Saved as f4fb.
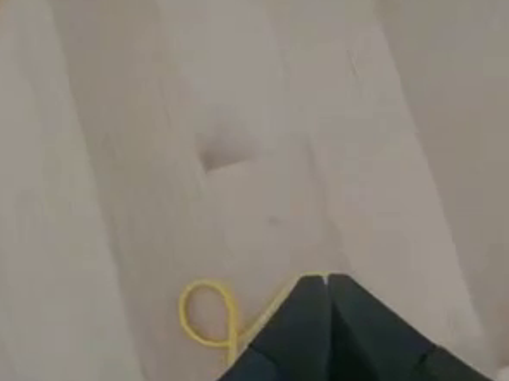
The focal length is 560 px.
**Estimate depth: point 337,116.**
249 millimetres.

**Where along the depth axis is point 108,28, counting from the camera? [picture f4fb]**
255 millimetres.

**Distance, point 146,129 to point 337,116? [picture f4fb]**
84 millimetres.

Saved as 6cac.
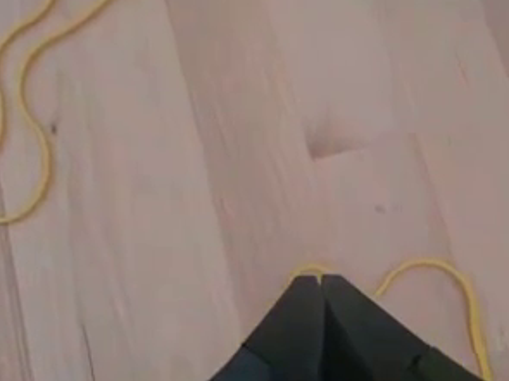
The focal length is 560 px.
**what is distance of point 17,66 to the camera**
270 millimetres.

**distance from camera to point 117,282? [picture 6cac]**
244 millimetres.

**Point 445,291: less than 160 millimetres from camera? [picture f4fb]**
No.

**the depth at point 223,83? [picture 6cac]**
261 millimetres.

